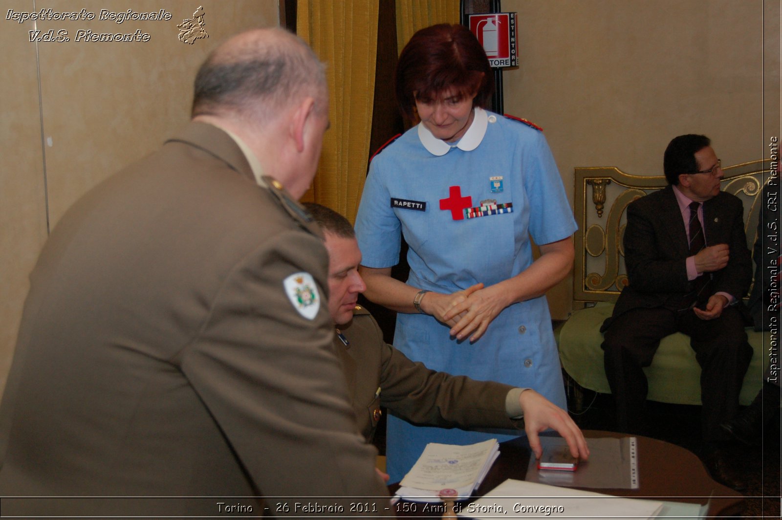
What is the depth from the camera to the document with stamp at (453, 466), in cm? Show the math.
Edge pixels: (395, 500), (496, 439)
Real span across the line of sight ≈ 24.3 cm
Span in pixels = √((496 − 395)² + (500 − 439)²) = 118 px
Focal length ≈ 690 px
Distance from the camera = focal length × real span / span in pixels = 690 × 24.3 / 118 = 142.1 cm
